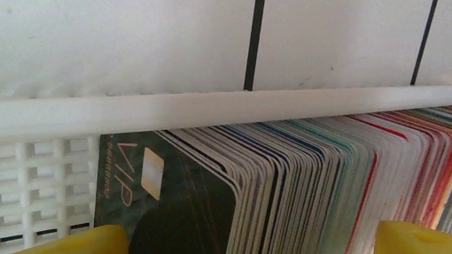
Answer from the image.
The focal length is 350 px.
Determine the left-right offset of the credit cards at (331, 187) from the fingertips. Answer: Right by 2.0 cm.
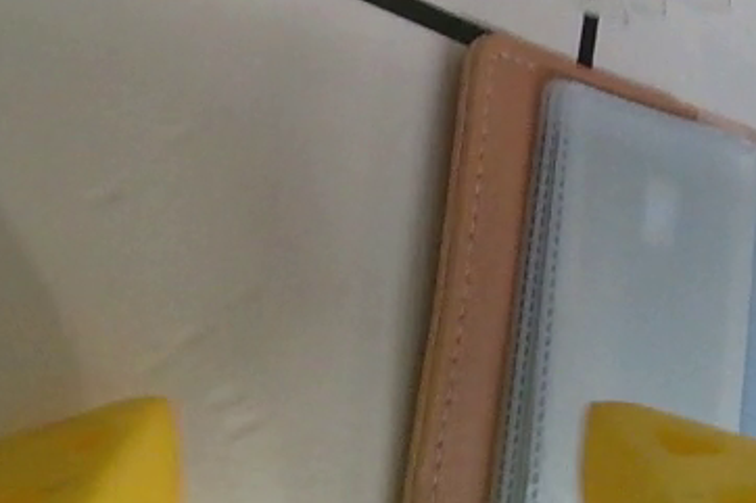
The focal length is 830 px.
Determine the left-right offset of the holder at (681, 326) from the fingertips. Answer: Right by 5.4 cm.
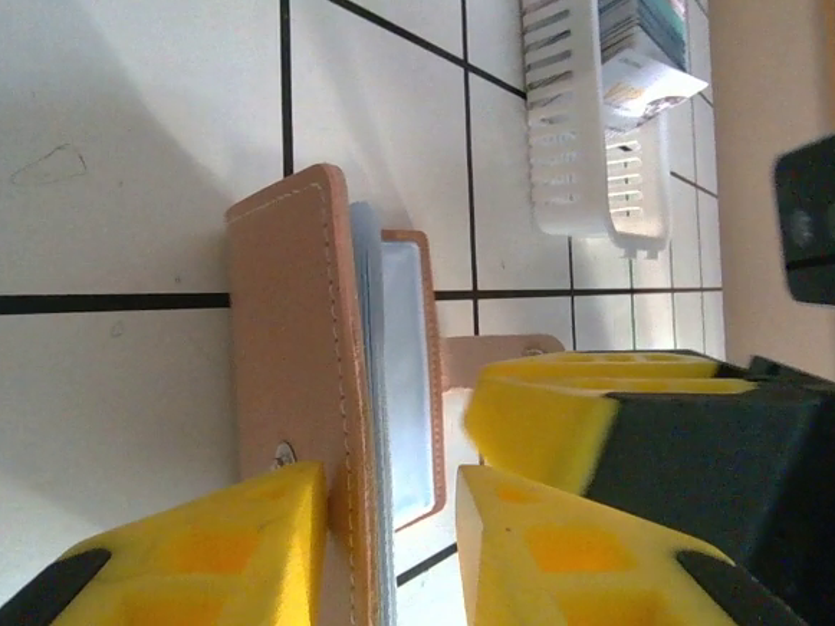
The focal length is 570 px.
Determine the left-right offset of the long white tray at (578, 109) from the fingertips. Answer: Right by 8.8 cm.
